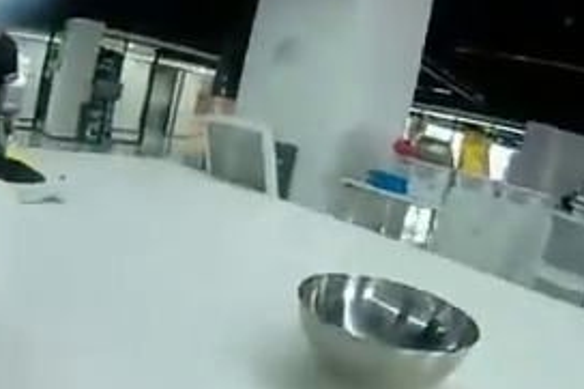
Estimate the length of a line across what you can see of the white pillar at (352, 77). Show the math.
Physical size: about 144.2 cm
Endpoints: (248, 53), (413, 92)
Size in pixels = sqrt((413 - 248)^2 + (92 - 53)^2) = 170 px
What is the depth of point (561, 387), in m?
0.527
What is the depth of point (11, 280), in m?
0.502
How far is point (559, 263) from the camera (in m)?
2.088
